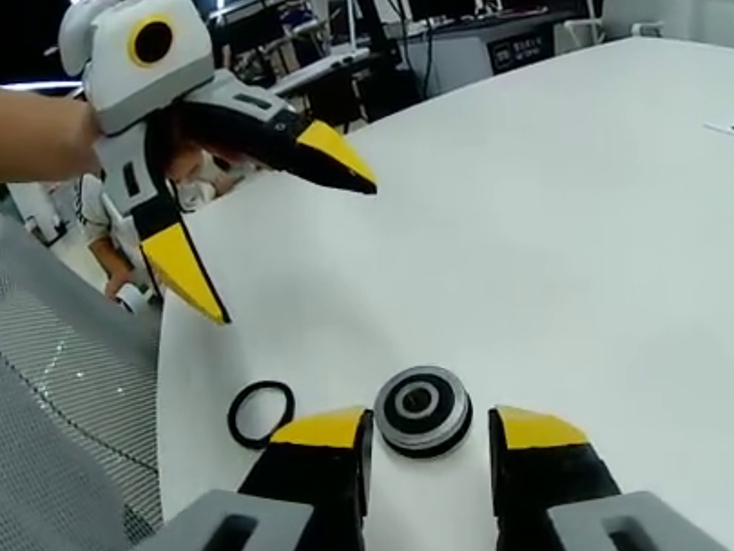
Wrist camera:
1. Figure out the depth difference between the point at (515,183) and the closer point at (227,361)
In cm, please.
Around 5.2 centimeters.
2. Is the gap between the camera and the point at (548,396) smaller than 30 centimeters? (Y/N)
Y.
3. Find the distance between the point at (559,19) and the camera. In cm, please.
Around 160.0 centimeters.
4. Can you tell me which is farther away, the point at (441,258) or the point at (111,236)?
The point at (111,236).
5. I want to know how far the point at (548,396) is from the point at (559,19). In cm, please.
Around 229.1 centimeters.
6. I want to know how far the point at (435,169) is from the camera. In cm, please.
Around 38.1 centimeters.
